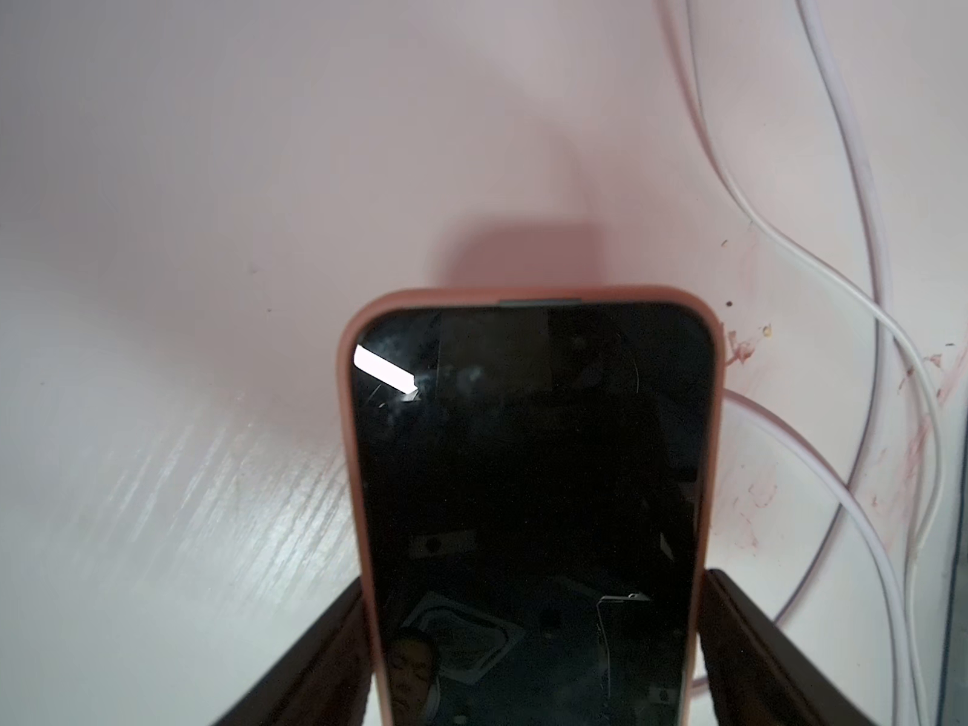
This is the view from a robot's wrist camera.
The sideways and vertical offset from the gripper's axis to the pink-cased phone @ (529, 440) is 0.2 centimeters left and 4.1 centimeters up.
